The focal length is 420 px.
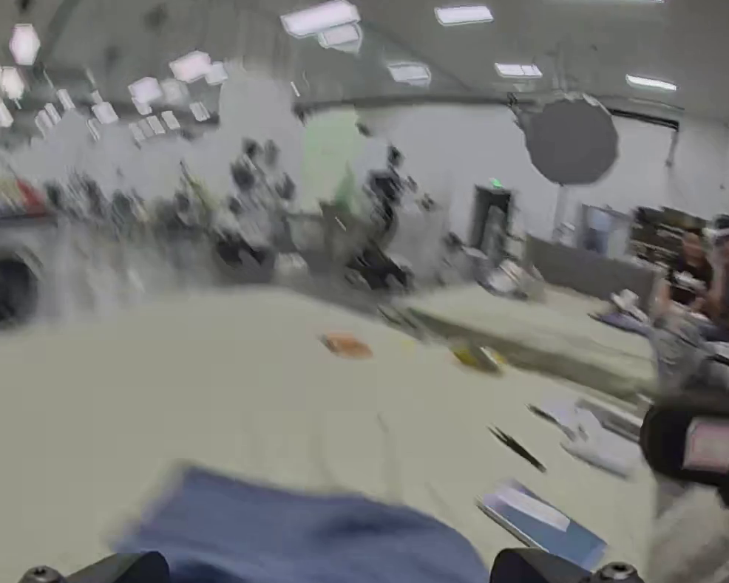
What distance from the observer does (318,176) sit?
5.94m

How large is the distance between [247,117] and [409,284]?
176.96 inches

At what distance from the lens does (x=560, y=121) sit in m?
3.28

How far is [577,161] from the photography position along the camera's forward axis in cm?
332.4

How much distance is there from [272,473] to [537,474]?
1.160 feet

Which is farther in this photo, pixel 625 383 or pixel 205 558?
pixel 625 383

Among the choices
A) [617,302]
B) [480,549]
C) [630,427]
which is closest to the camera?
[480,549]

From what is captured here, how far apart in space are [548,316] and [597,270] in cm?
127.1

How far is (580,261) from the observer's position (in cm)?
308.5

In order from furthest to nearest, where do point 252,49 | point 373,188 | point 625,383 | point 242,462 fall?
point 252,49
point 373,188
point 625,383
point 242,462

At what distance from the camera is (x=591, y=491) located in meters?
0.47

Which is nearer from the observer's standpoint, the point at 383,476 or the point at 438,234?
the point at 383,476

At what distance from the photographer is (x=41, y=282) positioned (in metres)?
1.61

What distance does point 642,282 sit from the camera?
275.0 centimetres

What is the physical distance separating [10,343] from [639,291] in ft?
11.54

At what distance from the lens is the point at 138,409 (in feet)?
1.80

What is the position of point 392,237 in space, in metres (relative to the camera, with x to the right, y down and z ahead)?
(0.335, -0.638, 4.919)

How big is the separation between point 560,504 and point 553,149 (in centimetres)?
360.1

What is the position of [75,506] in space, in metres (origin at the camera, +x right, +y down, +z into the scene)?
(-0.308, 0.219, 0.332)

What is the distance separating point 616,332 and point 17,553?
2.42 meters

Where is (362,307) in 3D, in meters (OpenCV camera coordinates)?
(-0.016, 0.138, 3.800)

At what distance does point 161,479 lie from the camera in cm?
40.7

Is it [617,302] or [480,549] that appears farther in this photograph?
[617,302]
